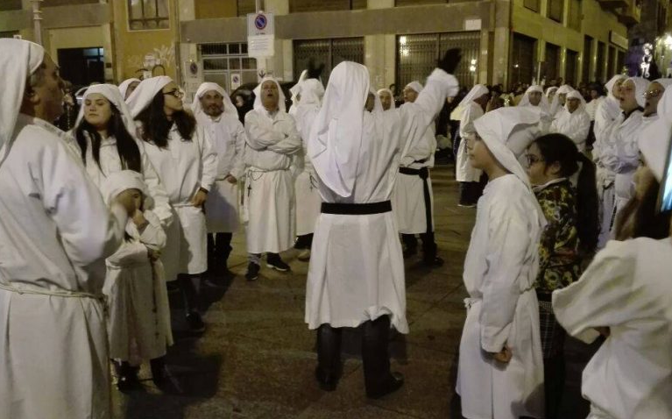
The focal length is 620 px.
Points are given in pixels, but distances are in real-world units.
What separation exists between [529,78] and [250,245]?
790 inches

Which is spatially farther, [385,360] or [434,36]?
[434,36]

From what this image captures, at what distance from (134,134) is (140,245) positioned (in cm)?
85

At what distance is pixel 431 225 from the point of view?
7161 mm

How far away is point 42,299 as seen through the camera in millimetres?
2423

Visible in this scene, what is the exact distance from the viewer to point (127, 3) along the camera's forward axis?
24.8 metres

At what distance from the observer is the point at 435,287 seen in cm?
638

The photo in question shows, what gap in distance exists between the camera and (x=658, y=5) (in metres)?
51.0

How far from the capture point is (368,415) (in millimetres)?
3879

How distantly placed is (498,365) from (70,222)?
2.10 m

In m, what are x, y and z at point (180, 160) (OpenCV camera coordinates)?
(-1.26, -0.40, 5.05)

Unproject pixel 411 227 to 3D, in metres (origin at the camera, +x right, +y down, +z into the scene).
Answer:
(0.88, 0.21, 7.24)

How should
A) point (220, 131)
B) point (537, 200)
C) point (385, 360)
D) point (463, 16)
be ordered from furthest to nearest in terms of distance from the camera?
1. point (463, 16)
2. point (220, 131)
3. point (385, 360)
4. point (537, 200)

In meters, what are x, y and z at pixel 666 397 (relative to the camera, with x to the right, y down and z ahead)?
(0.97, 0.55, 1.82)

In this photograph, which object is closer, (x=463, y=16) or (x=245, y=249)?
(x=245, y=249)

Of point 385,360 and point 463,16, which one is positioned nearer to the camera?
point 385,360

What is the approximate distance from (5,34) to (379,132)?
1108 inches

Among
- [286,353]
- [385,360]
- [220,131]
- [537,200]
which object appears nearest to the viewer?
[537,200]

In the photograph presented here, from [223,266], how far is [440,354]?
10.2 feet

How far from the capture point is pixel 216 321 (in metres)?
5.53

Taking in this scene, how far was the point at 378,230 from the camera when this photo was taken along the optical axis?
13.1 feet

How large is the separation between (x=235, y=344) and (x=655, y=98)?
4349mm

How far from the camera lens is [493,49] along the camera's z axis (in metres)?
21.1
